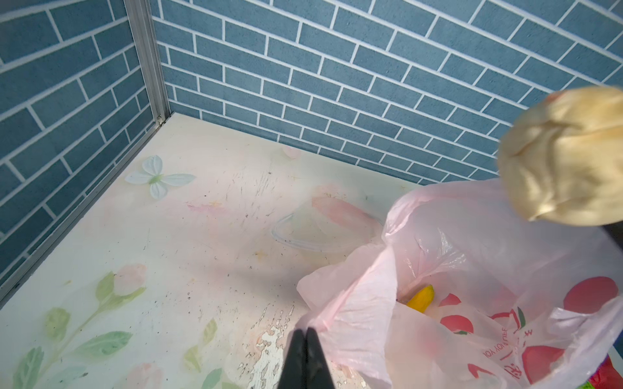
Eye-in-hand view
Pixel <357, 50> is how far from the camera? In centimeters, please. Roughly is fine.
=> The camera is 47 centimeters from pixel <357, 50>.
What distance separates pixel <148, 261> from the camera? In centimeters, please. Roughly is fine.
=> 35 centimeters.
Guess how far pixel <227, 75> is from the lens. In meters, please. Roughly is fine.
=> 0.53 meters or so.
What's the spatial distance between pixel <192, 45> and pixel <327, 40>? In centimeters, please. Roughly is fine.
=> Somewhere around 30 centimeters.
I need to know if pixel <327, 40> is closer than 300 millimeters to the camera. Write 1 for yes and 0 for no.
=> 0
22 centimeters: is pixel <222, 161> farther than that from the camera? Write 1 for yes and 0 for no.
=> 1
